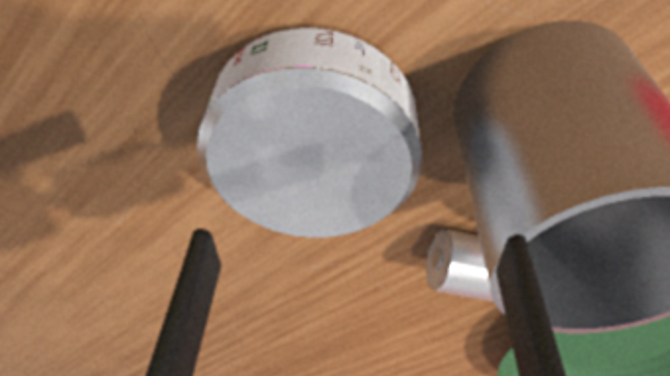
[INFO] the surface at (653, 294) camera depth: 15.8 cm
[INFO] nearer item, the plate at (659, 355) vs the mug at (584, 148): the mug
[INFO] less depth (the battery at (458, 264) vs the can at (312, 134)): the can
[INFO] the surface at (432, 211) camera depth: 24.7 cm
